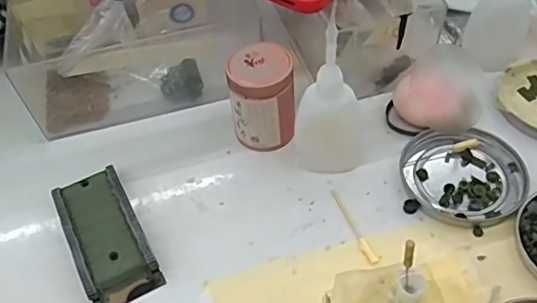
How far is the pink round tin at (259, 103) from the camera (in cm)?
37.6
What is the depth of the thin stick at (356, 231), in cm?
34.2
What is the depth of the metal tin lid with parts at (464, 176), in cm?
35.9
